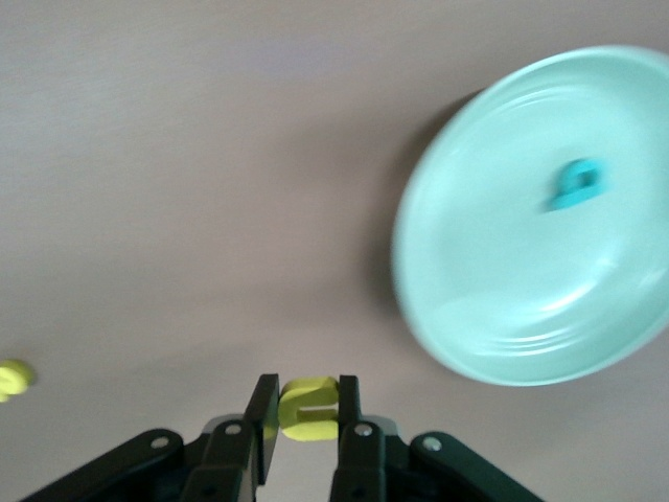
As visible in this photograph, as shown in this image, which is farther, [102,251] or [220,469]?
[102,251]

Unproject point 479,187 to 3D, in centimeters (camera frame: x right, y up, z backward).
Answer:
(8.3, 3.8, -23.4)

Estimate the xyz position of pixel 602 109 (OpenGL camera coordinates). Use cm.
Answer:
(15.0, 8.1, -22.6)

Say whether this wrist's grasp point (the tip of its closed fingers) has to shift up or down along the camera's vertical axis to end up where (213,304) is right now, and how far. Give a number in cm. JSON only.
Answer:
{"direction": "up", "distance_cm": 2.8}

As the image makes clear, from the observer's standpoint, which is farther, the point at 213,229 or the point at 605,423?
the point at 605,423

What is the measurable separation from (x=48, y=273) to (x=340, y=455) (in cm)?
20.4

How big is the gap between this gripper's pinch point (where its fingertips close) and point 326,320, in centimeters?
9.3

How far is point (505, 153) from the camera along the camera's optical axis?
22.9cm

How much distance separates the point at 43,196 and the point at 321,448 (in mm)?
236

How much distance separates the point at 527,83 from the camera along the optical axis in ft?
0.679

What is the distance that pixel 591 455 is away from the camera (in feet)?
1.071

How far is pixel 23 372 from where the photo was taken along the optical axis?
9.46 inches

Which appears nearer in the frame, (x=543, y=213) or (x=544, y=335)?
(x=543, y=213)

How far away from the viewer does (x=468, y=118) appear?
0.204 metres

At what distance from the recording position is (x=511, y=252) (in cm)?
25.1

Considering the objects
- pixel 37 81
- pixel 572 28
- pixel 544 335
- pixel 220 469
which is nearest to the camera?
pixel 220 469

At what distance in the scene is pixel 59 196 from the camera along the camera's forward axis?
0.211 metres

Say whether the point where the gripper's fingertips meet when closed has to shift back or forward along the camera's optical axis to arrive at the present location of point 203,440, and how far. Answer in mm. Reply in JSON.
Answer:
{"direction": "back", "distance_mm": 44}

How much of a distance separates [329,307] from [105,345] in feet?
0.453

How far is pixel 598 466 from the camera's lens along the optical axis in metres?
0.332

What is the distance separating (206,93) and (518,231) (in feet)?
0.640

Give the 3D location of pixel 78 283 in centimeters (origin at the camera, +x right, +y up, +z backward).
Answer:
(-14.7, -1.8, -22.8)

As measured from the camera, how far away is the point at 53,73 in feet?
0.631

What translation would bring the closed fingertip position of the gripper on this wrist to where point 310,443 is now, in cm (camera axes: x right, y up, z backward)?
(-0.8, -7.7, -12.4)

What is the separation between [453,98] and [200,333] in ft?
0.658

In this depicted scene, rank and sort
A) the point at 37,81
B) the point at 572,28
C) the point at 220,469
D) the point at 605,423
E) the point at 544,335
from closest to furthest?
the point at 220,469 < the point at 37,81 < the point at 572,28 < the point at 544,335 < the point at 605,423

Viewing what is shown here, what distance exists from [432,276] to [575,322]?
0.111 m
